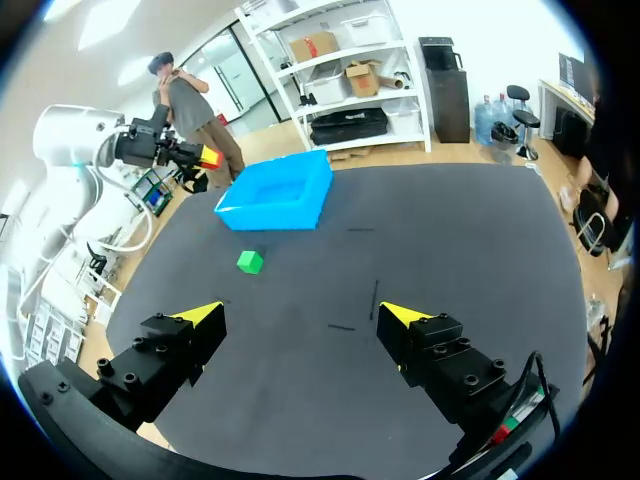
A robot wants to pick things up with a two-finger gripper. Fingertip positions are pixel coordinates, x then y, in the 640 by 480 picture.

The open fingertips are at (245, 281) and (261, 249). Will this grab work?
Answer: Yes

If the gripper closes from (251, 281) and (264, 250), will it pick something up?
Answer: Yes

